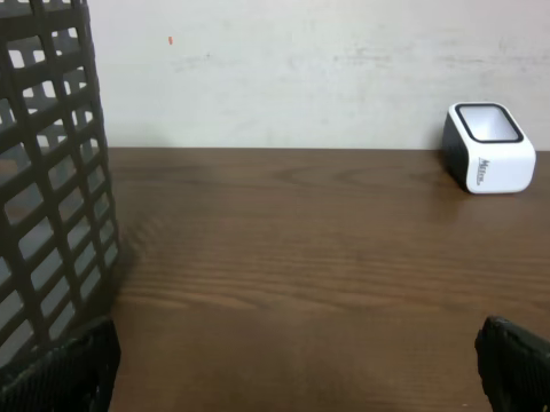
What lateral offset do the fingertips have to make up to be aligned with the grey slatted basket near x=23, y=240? Left 5.6 inches
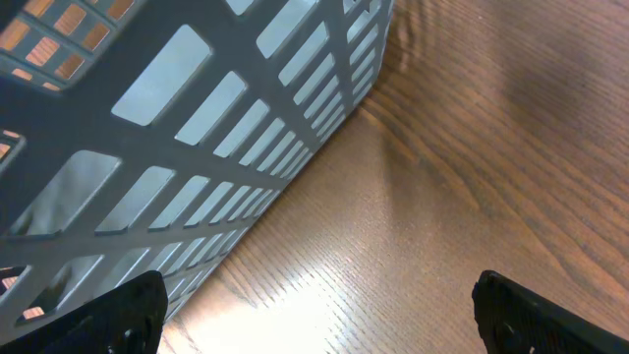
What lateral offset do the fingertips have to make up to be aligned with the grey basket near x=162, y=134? Left 1.6 inches
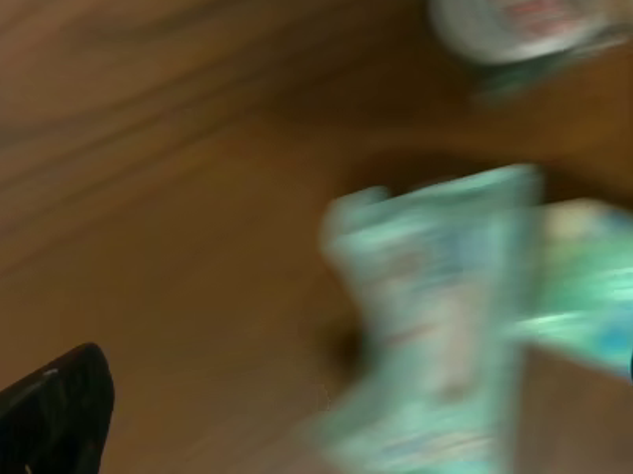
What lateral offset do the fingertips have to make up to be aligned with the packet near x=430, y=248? Right 1.0 inches
